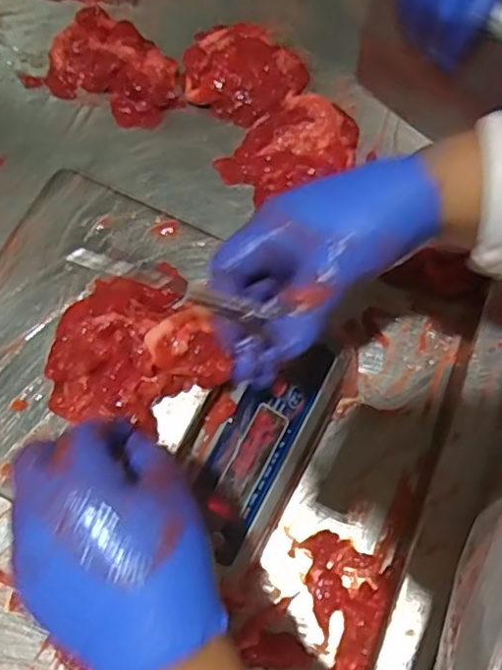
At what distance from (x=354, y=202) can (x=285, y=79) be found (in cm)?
33.8

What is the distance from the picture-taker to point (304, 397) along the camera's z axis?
0.481 m

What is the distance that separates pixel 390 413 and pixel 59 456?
1.010 feet

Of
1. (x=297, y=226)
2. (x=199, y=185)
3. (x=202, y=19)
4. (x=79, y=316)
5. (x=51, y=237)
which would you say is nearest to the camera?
(x=297, y=226)

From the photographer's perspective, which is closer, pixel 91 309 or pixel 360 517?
pixel 91 309

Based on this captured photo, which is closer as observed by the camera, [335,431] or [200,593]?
[200,593]

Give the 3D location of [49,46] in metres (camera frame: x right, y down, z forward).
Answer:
(-0.214, -0.306, 0.700)

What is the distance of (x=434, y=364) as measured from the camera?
537 mm

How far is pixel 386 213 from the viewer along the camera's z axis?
34.1 cm

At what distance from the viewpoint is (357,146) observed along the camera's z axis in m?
0.614

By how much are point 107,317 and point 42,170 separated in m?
0.303

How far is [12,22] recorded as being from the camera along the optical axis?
712 mm

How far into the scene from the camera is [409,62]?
598 mm

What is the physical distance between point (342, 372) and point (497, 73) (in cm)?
32.7

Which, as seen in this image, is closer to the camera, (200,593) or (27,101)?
(200,593)

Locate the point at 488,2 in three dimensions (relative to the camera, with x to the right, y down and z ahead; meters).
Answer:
(0.184, -0.255, 0.484)

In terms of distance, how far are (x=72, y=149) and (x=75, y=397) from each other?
1.079 ft

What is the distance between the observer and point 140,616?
268 mm

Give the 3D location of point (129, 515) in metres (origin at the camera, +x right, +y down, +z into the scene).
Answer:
(-0.057, 0.085, 0.288)

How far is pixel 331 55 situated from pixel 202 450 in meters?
0.447

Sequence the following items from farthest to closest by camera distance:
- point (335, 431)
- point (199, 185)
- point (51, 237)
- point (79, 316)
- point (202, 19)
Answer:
point (202, 19)
point (199, 185)
point (335, 431)
point (51, 237)
point (79, 316)

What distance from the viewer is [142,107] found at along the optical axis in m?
0.641

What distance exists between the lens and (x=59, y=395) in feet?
1.365
